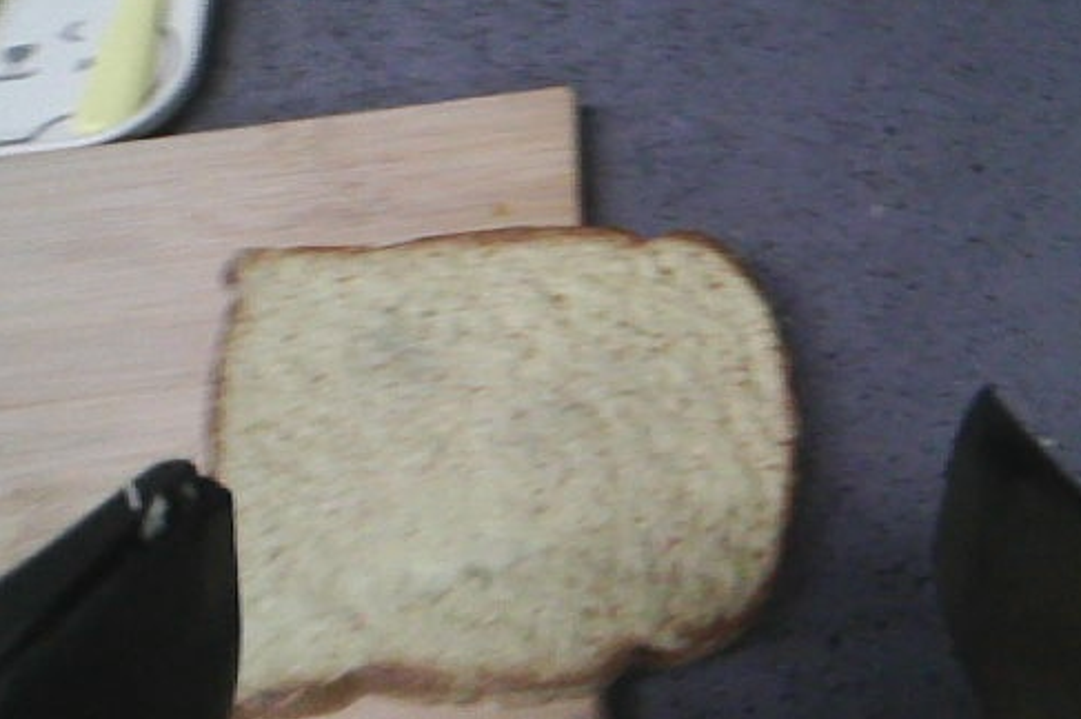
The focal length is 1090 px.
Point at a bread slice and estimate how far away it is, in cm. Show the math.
Pixel: (502, 447)
Edges: (486, 234), (524, 691)
Size in pixels = √((524 - 486)² + (691 - 234)²) = 459 px
Actual size ≈ 11.3 cm
Depth = focal length · actual size / size in pixels = 1090 · 11.3 / 459 = 26.8 cm
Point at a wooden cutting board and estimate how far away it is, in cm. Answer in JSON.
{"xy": [38, 291], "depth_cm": 31.9}
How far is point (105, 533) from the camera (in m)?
0.096
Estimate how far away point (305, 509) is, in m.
0.263
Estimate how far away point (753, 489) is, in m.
0.249
